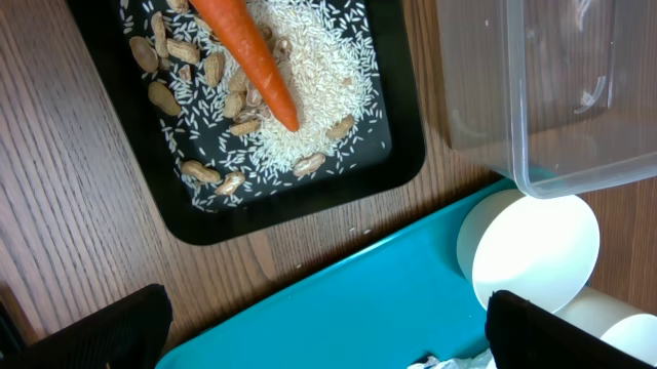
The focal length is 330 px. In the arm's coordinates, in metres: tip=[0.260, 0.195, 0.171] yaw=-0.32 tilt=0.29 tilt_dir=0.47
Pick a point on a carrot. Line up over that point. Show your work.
Carrot: at (242, 49)
Spot straight below the gripper: (282, 172)
Offset right in the picture ~ -0.025 m
Offset up in the picture ~ 0.085 m
Picture right, in the arm's axes = (cos(yaw), sin(yaw)) = (cos(-0.32), sin(-0.32)) = (0.949, -0.315)
Picture up, in the arm's axes = (-sin(yaw), cos(yaw)) = (0.315, 0.949)
Move = offset right * picture right + offset up * picture up = -0.025 * (0.949, -0.315) + 0.085 * (0.315, 0.949) = (0.003, 0.089) m
New position = tip + move = (0.260, 0.195) + (0.003, 0.089) = (0.263, 0.284) m
Length of the move = sqrt(0.003**2 + 0.089**2) = 0.089 m
Lined up before moving (within 0.02 m)? 0.089 >= 0.02, so no
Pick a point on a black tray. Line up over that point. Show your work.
Black tray: at (201, 229)
Spot straight below the gripper: (282, 172)
Offset right in the picture ~ -0.060 m
Offset up in the picture ~ -0.037 m
Picture right, in the arm's axes = (cos(yaw), sin(yaw)) = (cos(-0.32), sin(-0.32)) = (0.949, -0.315)
Picture up, in the arm's axes = (-sin(yaw), cos(yaw)) = (0.315, 0.949)
Move = offset right * picture right + offset up * picture up = -0.060 * (0.949, -0.315) + (-0.037) * (0.315, 0.949) = (-0.069, -0.016) m
New position = tip + move = (0.260, 0.195) + (-0.069, -0.016) = (0.191, 0.179) m
Length of the move = sqrt((-0.069)**2 + (-0.016)**2) = 0.071 m
Lined up before moving (within 0.02 m)? 0.071 >= 0.02, so no
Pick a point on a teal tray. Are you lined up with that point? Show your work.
Teal tray: at (386, 309)
Spot straight below the gripper: (282, 172)
Offset right in the picture ~ 0.094 m
Offset up in the picture ~ -0.135 m
Picture right, in the arm's axes = (cos(yaw), sin(yaw)) = (cos(-0.32), sin(-0.32)) = (0.949, -0.315)
Picture up, in the arm's axes = (-sin(yaw), cos(yaw)) = (0.315, 0.949)
Move = offset right * picture right + offset up * picture up = 0.094 * (0.949, -0.315) + (-0.135) * (0.315, 0.949) = (0.047, -0.158) m
New position = tip + move = (0.260, 0.195) + (0.047, -0.158) = (0.307, 0.037) m
Length of the move = sqrt(0.047**2 + (-0.158)**2) = 0.165 m
Lined up (within 0.02 m)? 0.165 >= 0.02, so no
